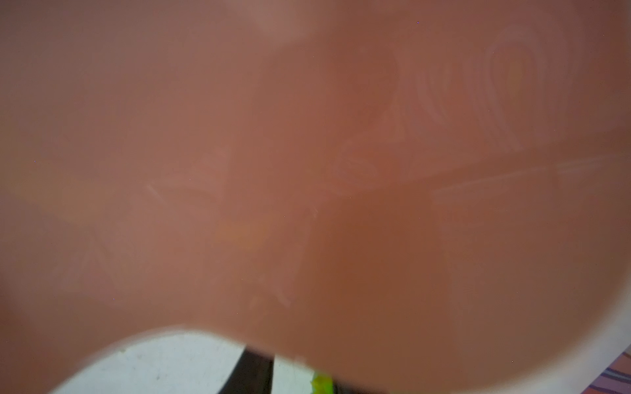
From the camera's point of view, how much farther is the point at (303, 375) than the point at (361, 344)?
Depth difference is 7.0 cm.
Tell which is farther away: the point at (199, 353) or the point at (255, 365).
The point at (199, 353), by depth.
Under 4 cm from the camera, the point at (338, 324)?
no
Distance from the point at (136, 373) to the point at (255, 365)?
Looks like 8.4 cm.
